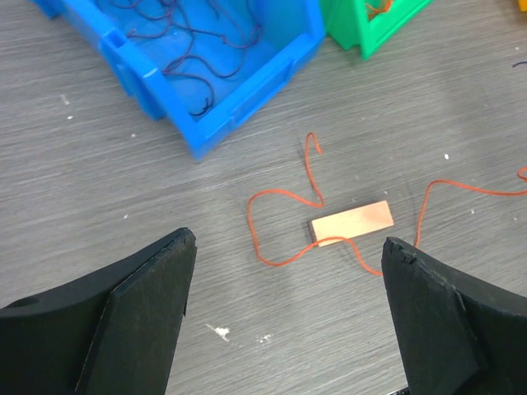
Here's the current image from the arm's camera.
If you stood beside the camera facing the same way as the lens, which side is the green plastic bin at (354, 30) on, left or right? right
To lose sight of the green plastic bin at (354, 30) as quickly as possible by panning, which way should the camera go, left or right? left
